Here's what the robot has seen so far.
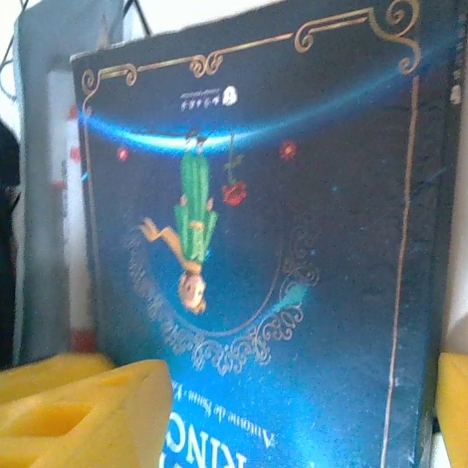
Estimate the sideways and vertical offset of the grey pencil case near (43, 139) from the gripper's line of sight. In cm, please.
Left 14.2 cm / up 2.2 cm.
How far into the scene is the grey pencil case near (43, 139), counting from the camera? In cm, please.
21.9 cm.
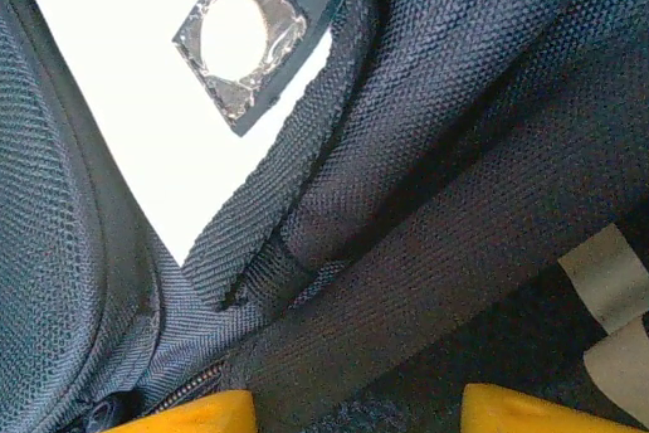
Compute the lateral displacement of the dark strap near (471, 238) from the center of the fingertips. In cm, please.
Right 1.6 cm.
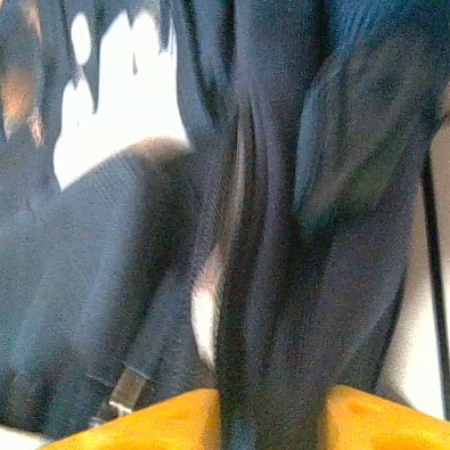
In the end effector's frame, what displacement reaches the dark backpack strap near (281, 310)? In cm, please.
Right 0.3 cm / up 1.6 cm / forward 1.3 cm.
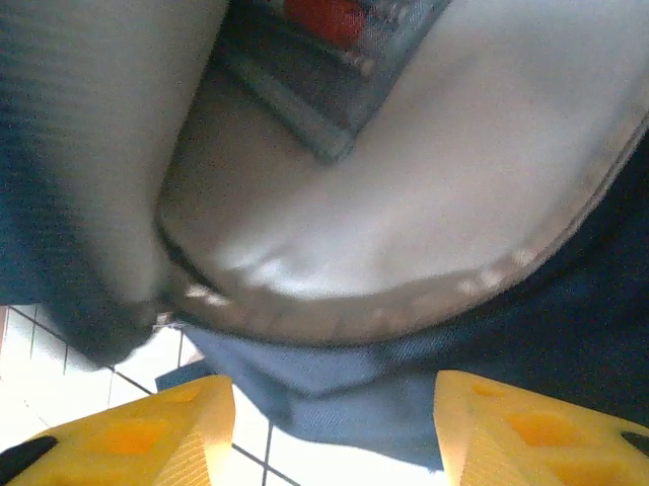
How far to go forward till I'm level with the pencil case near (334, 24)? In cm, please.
8.8 cm.
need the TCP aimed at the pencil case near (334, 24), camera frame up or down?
Up.
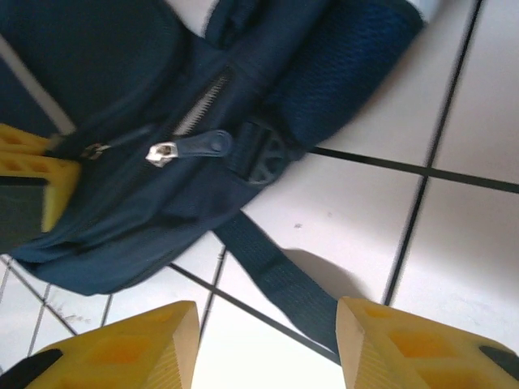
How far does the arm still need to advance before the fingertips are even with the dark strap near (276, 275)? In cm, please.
7.3 cm.
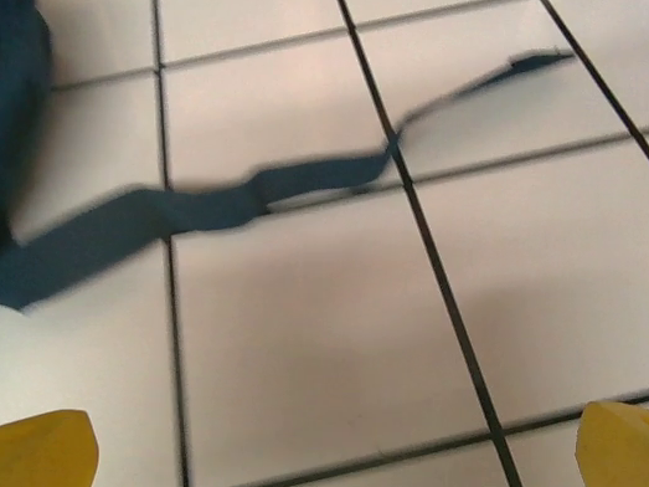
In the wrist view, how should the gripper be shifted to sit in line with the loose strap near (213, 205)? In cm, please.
Left 4.7 cm / up 0.0 cm.
